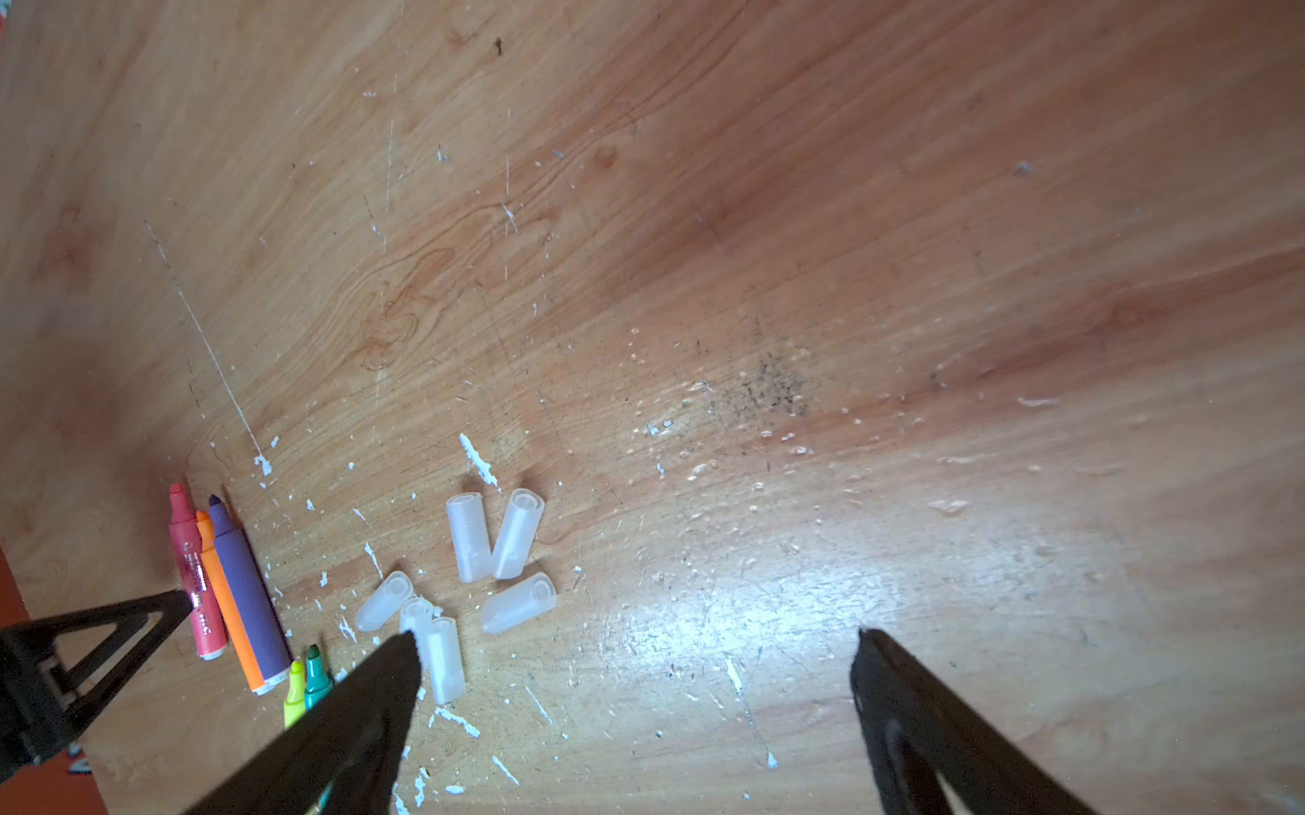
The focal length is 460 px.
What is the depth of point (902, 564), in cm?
15.1
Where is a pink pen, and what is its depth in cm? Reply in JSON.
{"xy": [206, 618], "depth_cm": 31.8}
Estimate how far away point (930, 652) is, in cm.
15.1
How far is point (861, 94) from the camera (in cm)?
13.6
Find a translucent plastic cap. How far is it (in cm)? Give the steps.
Pixel: (523, 516)
Opposite edges: (502, 579), (530, 491)
Span in pixels = √((530 - 502)² + (579 - 491)²) = 92 px
Physical span ≈ 3.9 cm
Depth = focal length × physical span / span in pixels = 460 × 3.9 / 92 = 19.5 cm
